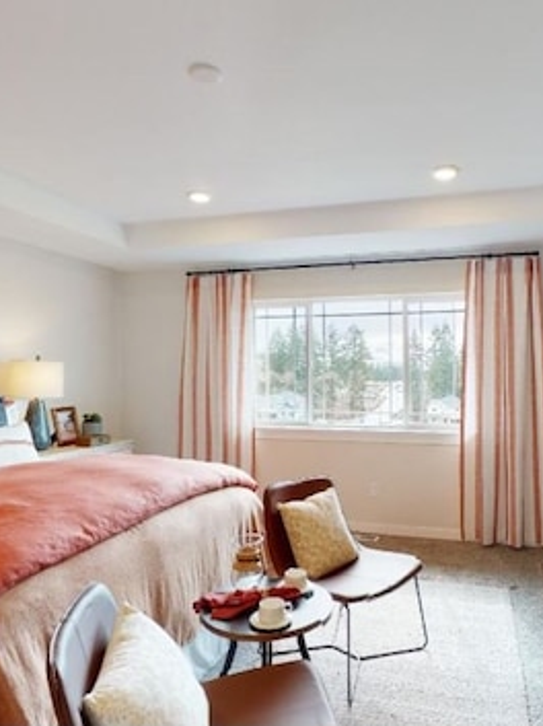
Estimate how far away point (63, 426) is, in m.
4.33
